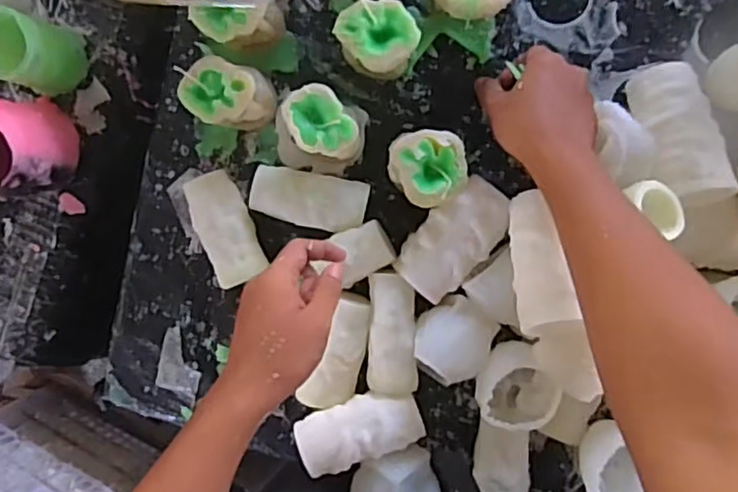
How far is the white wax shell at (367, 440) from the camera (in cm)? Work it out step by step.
Edges: (298, 452), (418, 408)
Real span ≈ 12.2 cm
Span in the image = √((418 - 298)² + (452 - 408)²) = 128 px
Focal length ≈ 650 px
Depth = focal length × real span / span in the image = 650 × 12.2 / 128 = 62.0 cm
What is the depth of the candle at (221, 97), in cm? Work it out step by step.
Edges: (180, 80), (275, 113)
Real span ≈ 9.7 cm
Span in the image = √((275 - 180)² + (113 - 80)²) = 101 px
Depth = focal length × real span / span in the image = 650 × 9.7 / 101 = 62.4 cm
